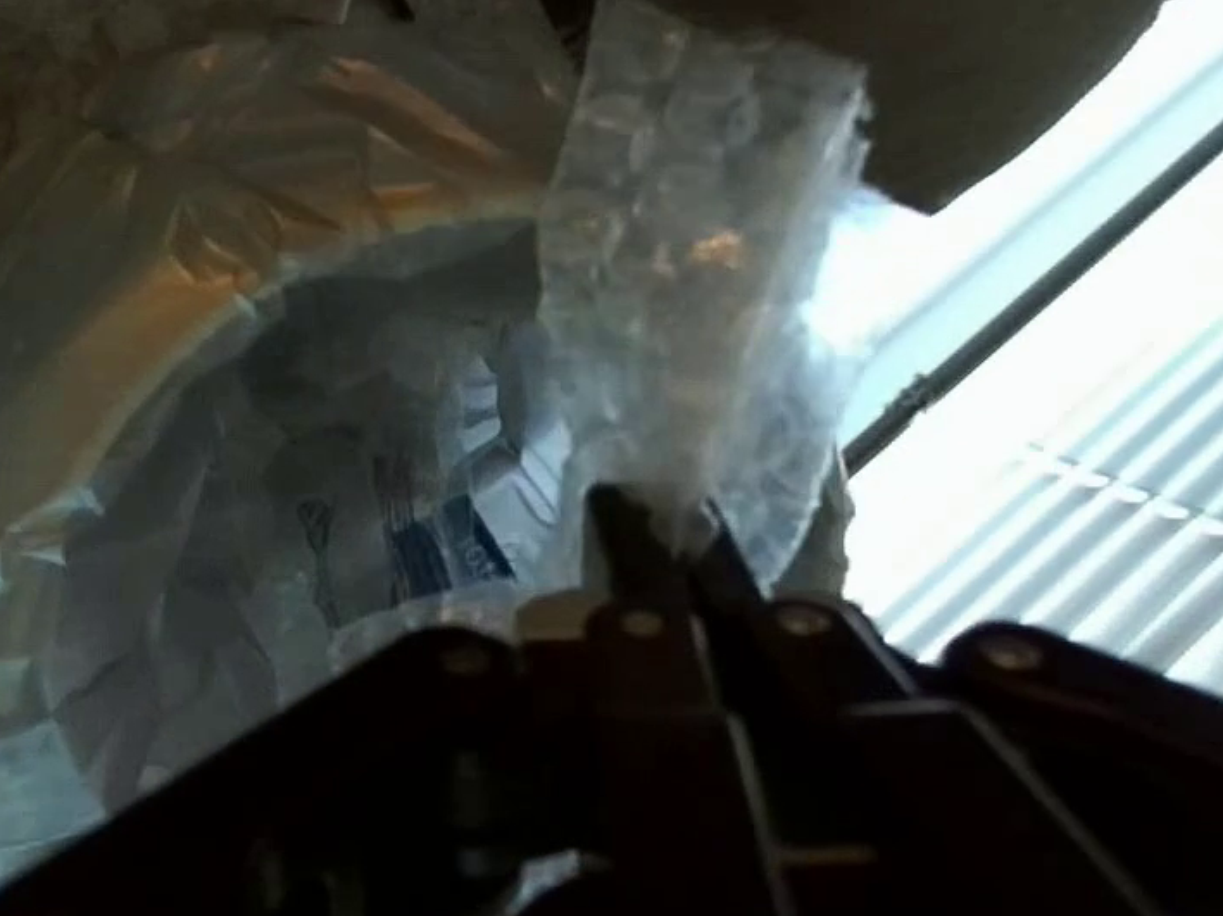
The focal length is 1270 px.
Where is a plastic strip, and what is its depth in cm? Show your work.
Pixel: (689, 242)
Edge pixels: (671, 514), (717, 35)
Size in the image = sqrt((717 - 671)^2 + (514 - 35)^2) = 481 px
True size ≈ 6.3 cm
Distance = focal length * true size / size in the image = 1270 * 6.3 / 481 = 16.6 cm
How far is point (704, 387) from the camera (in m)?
0.16
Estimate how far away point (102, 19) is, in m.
0.48
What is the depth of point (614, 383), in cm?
16.7
